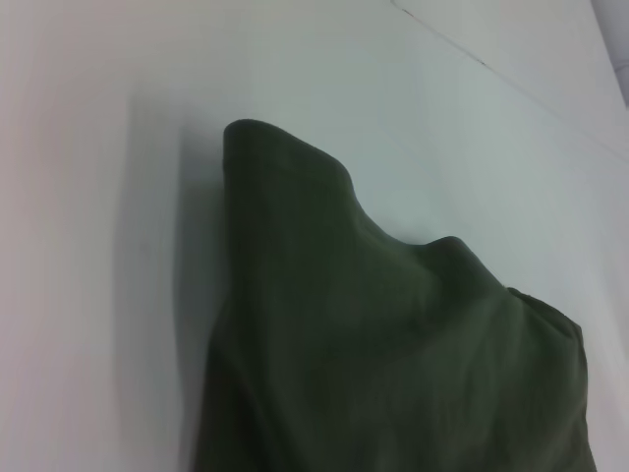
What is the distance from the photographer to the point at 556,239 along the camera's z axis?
53.2cm

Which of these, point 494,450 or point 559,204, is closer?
point 494,450

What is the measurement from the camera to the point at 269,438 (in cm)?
21.7

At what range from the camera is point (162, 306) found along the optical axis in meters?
0.23

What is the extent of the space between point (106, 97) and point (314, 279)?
0.11m

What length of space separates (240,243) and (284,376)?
0.177 feet

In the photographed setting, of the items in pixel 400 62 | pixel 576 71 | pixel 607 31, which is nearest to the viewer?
pixel 400 62

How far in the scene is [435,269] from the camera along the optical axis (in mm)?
315

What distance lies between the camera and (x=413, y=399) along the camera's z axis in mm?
260

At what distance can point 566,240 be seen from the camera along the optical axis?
0.55m

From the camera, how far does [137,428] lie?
20.4cm

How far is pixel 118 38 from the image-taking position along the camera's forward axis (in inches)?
10.08

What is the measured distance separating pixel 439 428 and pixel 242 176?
140 mm

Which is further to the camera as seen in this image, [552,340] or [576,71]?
[576,71]

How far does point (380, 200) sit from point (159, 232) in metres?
0.16

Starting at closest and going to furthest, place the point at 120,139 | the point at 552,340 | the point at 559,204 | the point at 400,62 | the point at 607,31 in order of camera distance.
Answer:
the point at 120,139 < the point at 552,340 < the point at 400,62 < the point at 559,204 < the point at 607,31

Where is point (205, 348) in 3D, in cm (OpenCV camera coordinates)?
(-4.0, 4.3, 23.4)

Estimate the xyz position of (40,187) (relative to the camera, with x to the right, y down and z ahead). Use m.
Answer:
(-0.092, -0.018, 0.209)

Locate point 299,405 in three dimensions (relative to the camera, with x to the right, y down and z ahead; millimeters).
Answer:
(-3, 61, 221)

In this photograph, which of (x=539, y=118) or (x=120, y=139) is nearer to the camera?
(x=120, y=139)

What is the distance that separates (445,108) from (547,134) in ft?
0.66

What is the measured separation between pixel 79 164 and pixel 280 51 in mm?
153

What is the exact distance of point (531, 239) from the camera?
492mm
